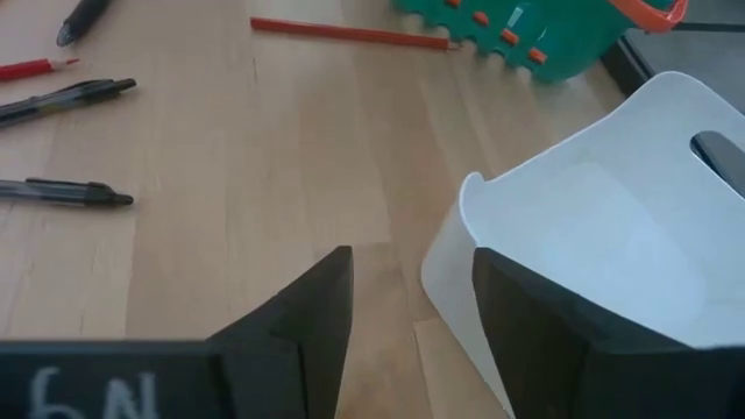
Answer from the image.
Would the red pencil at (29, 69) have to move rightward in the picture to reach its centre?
yes
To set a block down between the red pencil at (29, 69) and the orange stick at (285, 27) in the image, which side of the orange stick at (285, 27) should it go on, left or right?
left
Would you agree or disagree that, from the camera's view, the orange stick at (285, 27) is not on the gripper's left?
disagree
